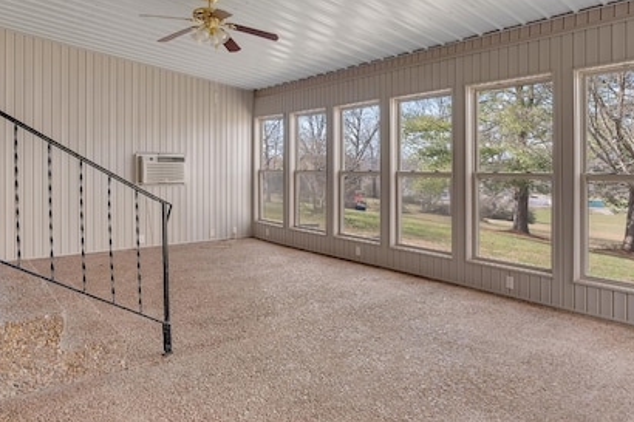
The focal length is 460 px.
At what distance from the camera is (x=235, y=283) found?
514 cm

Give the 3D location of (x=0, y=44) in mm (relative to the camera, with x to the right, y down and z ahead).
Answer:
(-3852, -2062, 5705)

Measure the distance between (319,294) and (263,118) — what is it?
13.9 feet

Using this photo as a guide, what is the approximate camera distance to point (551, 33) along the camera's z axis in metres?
3.98

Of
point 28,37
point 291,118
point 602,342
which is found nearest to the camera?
point 602,342

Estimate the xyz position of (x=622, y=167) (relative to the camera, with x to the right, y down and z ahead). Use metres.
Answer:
(2.60, -0.37, 3.72)

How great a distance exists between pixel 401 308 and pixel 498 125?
2.15 metres

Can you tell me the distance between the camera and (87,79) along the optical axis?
6.35 meters

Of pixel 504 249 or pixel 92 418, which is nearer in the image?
pixel 92 418

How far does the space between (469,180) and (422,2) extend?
1.95m

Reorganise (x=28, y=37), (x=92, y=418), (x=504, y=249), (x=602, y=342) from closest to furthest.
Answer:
(x=92, y=418) → (x=602, y=342) → (x=504, y=249) → (x=28, y=37)

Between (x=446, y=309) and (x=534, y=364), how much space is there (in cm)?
119

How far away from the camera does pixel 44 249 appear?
6267mm

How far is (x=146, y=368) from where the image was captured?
10.0ft

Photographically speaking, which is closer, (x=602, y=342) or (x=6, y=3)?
(x=602, y=342)

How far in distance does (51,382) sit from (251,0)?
3.19 m

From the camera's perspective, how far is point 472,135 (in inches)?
189

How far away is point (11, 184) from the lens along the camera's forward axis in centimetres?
597

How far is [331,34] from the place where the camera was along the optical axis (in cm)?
480

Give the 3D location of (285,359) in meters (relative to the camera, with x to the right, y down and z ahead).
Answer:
(-0.20, 0.98, 3.18)

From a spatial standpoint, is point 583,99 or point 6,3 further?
point 6,3

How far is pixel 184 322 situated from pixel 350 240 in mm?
2975

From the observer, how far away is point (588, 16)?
3707mm
